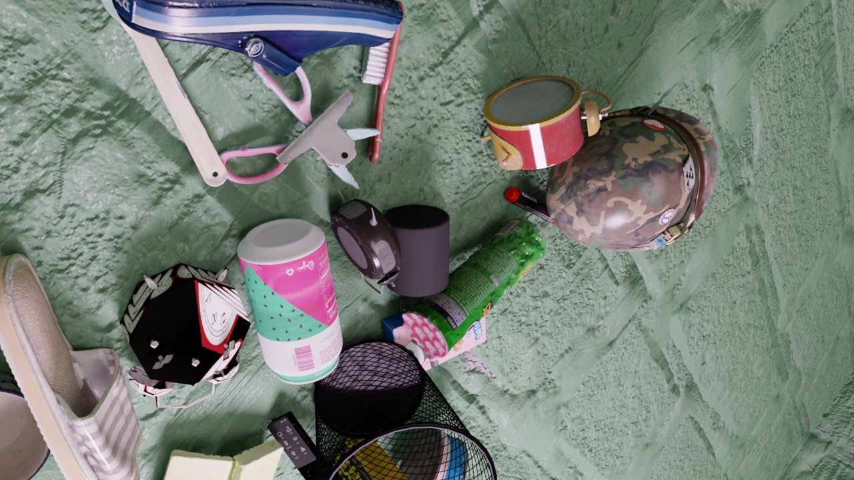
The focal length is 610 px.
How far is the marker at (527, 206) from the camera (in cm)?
88.5
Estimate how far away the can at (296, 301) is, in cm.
65.3
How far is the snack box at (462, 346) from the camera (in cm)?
83.7
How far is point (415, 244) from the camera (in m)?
0.710
